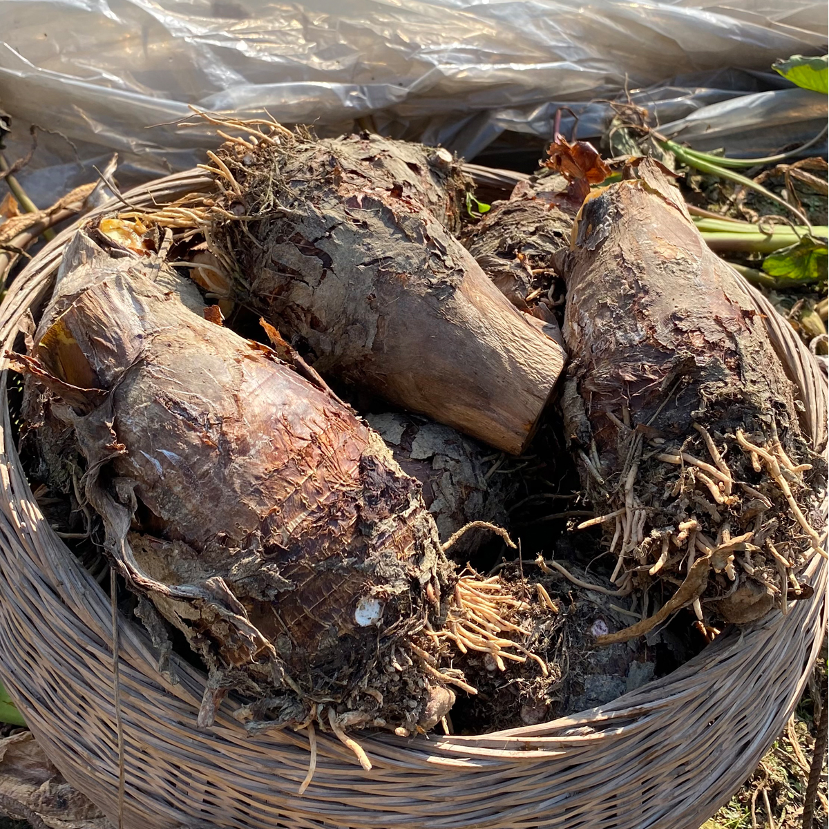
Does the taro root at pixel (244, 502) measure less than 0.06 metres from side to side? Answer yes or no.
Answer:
No
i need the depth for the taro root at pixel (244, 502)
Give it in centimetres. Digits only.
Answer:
46.1
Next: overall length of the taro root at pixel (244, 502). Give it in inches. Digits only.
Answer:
9.1
